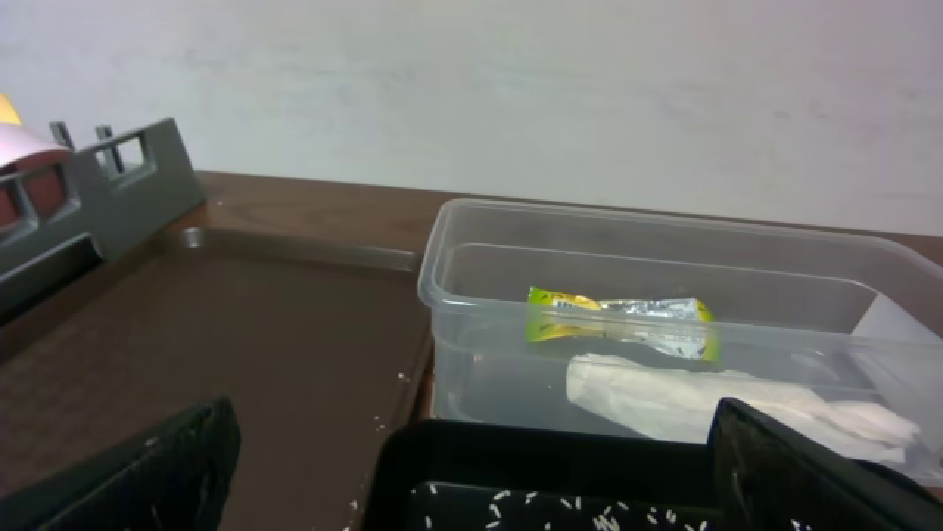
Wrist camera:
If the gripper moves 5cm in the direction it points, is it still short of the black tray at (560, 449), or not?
yes

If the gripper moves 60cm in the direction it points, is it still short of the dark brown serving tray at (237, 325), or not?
no

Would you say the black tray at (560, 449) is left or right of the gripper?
right

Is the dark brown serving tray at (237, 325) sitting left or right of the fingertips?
left

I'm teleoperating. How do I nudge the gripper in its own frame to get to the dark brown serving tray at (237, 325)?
left 18.1cm, down 12.7cm, forward 24.5cm

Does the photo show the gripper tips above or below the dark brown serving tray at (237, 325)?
below

